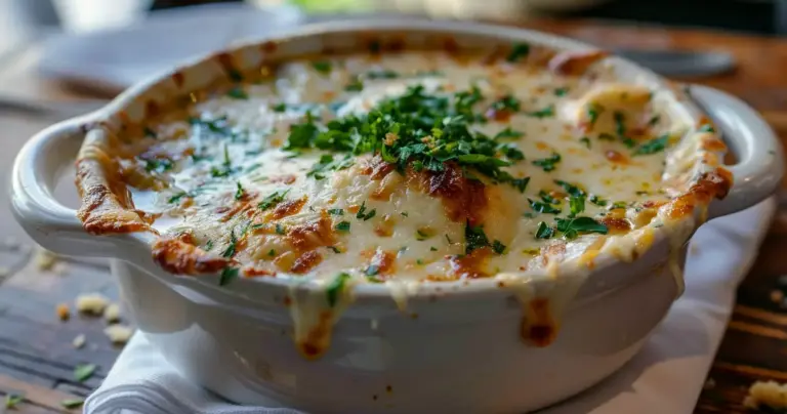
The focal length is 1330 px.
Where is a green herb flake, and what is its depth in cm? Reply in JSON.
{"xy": [579, 226], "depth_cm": 27.8}
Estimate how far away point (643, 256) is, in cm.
26.1
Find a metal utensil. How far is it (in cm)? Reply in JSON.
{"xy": [680, 61], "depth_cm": 42.4}
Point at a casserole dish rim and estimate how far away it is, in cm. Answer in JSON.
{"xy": [389, 25], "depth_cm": 37.2}
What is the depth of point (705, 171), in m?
0.286
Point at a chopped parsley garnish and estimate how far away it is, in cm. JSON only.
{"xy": [410, 134], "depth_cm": 29.7}
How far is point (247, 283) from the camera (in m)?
0.252
